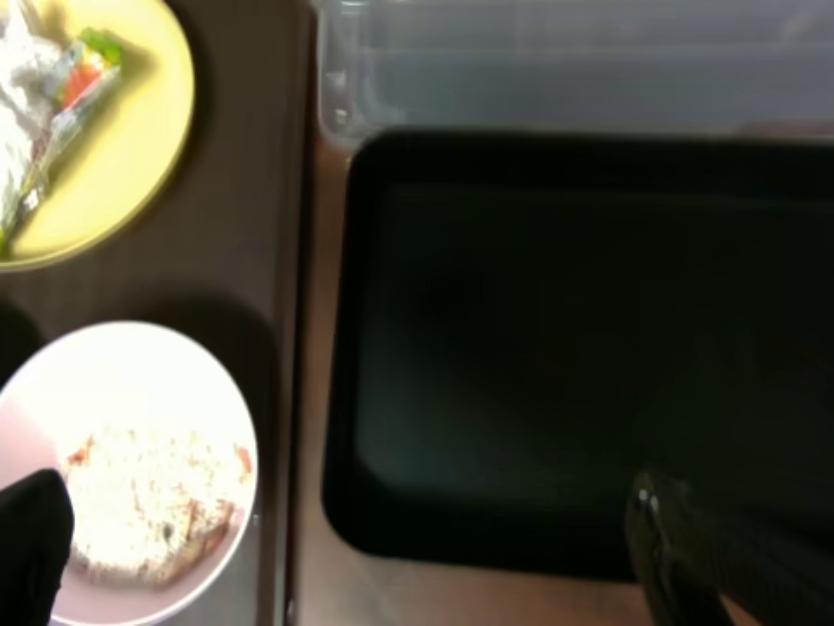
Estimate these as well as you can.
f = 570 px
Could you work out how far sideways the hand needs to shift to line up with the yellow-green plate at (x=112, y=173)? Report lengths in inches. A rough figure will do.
5 inches to the left to line up with the yellow-green plate at (x=112, y=173).
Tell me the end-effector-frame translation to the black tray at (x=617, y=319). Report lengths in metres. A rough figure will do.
The TCP reaches the black tray at (x=617, y=319) after a tool-frame translation of 0.13 metres to the right, 0.04 metres down and 0.17 metres forward.
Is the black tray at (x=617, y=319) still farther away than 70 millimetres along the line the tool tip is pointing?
yep
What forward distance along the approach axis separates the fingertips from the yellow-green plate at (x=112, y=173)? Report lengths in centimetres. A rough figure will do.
24 centimetres or so.
